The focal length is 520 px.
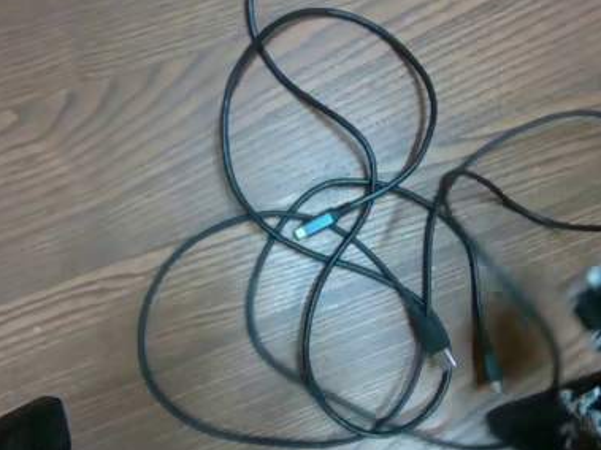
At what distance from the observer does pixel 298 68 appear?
0.377 meters

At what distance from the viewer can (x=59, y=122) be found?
35.9cm

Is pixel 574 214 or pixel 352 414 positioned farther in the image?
pixel 574 214

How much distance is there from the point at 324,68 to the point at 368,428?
0.258 meters

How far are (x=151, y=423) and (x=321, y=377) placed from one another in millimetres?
116

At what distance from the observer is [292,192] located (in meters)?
0.365

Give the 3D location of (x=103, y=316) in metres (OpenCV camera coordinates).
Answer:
(-0.130, 0.061, 0.345)

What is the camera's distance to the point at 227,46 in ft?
1.229

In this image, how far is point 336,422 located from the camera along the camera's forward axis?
0.347 metres

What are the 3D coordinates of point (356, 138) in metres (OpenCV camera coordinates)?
(0.040, -0.062, 0.374)

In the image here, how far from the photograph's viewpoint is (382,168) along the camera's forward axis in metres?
0.373

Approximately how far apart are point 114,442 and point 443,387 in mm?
225

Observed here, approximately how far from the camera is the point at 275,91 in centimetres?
37.3

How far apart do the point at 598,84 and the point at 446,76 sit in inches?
4.91

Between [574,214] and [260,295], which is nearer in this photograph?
[260,295]

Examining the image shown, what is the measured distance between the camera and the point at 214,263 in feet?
1.165

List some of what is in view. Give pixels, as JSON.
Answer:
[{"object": "tangled cables", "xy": [324, 222]}]

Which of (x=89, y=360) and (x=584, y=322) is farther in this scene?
(x=89, y=360)
